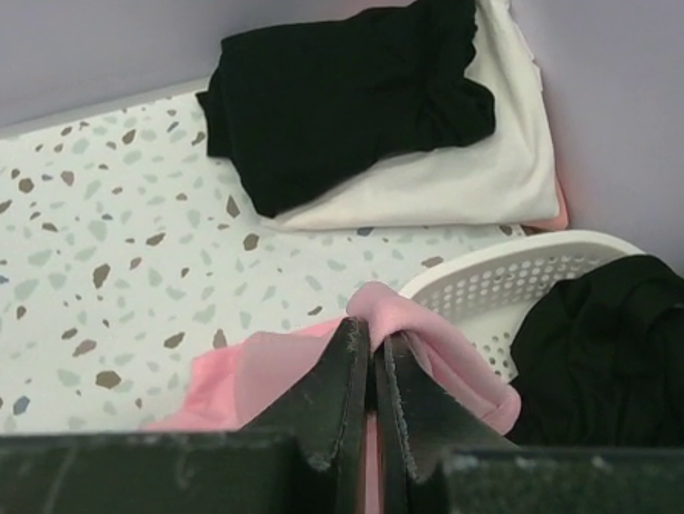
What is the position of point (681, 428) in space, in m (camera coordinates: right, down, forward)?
(0.258, 0.130, 0.442)

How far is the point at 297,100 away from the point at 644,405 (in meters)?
0.40

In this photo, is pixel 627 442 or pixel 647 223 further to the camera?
pixel 647 223

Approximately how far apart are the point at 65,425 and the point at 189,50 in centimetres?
41.1

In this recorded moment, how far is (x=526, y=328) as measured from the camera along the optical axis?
49.8 centimetres

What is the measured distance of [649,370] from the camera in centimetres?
44.2

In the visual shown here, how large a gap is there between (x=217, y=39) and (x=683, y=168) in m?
0.50

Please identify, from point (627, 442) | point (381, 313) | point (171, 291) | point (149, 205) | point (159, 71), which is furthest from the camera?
point (159, 71)

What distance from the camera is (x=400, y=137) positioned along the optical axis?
1.822ft

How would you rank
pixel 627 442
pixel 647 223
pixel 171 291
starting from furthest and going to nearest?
1. pixel 171 291
2. pixel 647 223
3. pixel 627 442

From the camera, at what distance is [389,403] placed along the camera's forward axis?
0.302 feet

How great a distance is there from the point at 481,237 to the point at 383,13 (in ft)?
0.80

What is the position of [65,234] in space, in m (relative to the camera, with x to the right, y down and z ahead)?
(-0.265, -0.021, 0.594)

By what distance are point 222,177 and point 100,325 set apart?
0.607 feet

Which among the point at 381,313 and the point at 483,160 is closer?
the point at 381,313

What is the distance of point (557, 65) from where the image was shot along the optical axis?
1.819 ft

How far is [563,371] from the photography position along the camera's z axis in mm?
465

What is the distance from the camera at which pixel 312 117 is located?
56.9cm

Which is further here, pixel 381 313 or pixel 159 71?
pixel 159 71

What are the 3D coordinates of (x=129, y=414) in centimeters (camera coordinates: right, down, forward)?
(-17.4, 13.0, 50.7)

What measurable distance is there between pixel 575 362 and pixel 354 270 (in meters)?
0.21

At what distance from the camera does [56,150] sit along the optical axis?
2.111 feet

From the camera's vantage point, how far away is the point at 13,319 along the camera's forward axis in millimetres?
551
